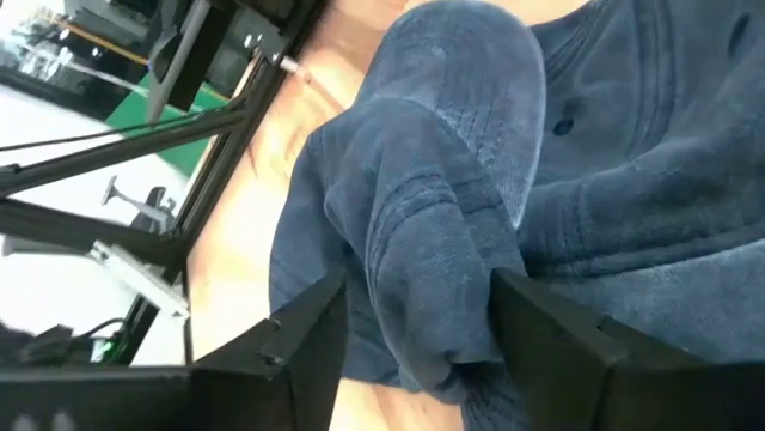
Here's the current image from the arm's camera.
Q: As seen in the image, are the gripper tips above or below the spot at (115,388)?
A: above
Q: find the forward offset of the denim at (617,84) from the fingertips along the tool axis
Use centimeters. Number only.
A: 6.6
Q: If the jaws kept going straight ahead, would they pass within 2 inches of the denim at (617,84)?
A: no
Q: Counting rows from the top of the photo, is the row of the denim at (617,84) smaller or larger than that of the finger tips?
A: smaller
